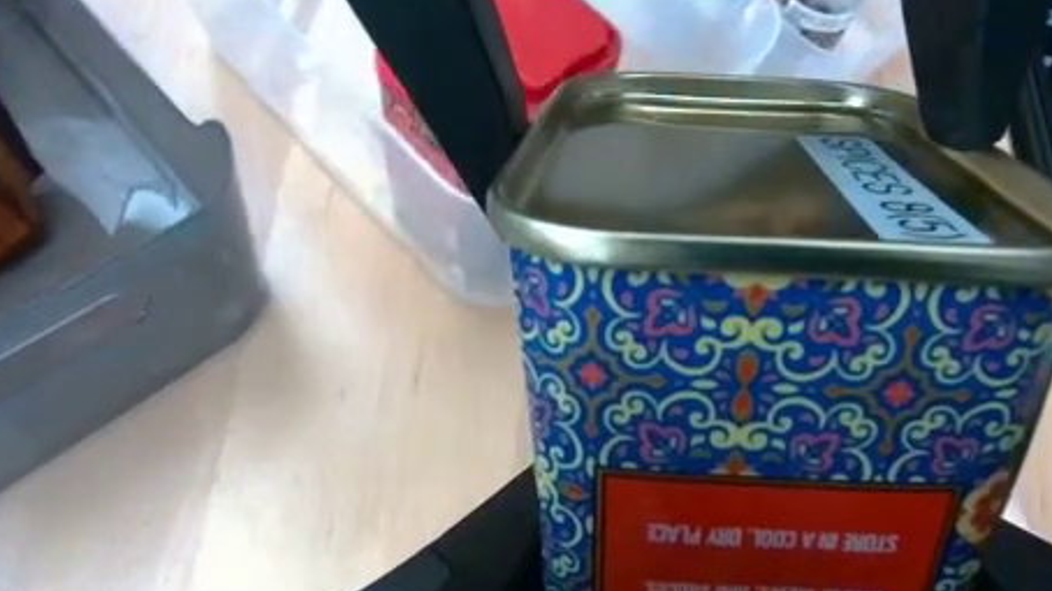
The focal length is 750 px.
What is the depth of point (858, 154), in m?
0.083
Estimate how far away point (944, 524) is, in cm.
6.4
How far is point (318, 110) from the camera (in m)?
0.277
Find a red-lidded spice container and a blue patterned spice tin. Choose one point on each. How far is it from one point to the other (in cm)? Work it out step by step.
Red-lidded spice container: at (564, 40), depth: about 22.8 cm
Blue patterned spice tin: at (800, 276), depth: about 5.4 cm
Gap across the image: about 9.7 cm
Depth gap = 22.8 - 5.4 = 17.4 cm
Total distance = sqrt(gap across the image^2 + depth gap^2) = sqrt(9.7^2 + 17.4^2) = 19.9 cm
